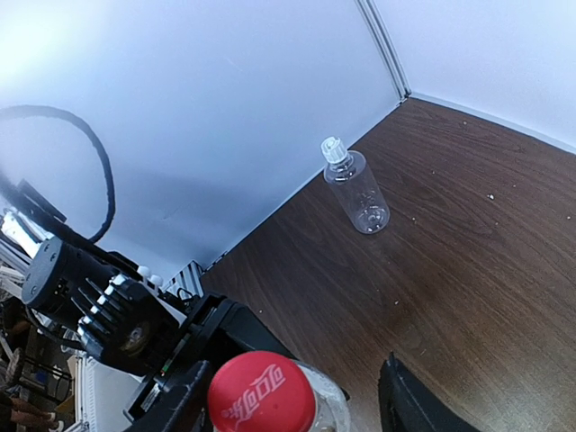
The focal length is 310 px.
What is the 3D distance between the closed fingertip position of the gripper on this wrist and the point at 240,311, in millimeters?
85

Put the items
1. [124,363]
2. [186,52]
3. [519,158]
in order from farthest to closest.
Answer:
[186,52], [519,158], [124,363]

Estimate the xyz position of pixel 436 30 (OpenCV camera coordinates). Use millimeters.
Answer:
(299, -381, 505)

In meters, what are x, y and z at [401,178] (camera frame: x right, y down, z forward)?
(0.210, -0.068, 0.561)

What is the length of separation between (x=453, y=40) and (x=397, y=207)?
0.37 meters

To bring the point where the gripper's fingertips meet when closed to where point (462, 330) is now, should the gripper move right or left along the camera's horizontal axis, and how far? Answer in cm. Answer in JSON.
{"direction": "right", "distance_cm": 22.0}

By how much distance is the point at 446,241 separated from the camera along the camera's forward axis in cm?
43.2

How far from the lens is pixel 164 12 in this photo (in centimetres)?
45.3

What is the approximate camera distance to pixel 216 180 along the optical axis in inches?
26.23

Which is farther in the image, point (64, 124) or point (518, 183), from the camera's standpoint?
point (64, 124)

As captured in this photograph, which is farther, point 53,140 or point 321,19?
point 321,19

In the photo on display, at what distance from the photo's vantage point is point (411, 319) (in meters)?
0.39

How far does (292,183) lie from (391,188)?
10.80 inches

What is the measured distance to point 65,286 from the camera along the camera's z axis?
15.2 centimetres

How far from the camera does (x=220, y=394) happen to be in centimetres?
7.2

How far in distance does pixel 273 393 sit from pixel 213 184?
631mm

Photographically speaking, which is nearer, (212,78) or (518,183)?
(518,183)

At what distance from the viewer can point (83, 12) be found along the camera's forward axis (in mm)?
379

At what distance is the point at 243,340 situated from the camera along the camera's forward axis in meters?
0.15

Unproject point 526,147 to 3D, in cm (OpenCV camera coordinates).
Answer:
(43.3, -12.4, 44.0)

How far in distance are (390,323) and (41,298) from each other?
16.01 inches

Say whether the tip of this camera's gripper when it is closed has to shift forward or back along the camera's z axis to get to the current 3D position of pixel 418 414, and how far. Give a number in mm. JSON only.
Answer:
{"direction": "back", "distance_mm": 33}

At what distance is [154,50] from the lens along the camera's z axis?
1.582ft

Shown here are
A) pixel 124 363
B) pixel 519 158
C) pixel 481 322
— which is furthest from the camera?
pixel 519 158

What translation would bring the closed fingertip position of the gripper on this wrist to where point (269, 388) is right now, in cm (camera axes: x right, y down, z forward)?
(-0.8, -0.9, -2.1)

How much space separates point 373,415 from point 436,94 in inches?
27.27

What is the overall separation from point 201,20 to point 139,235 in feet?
1.57
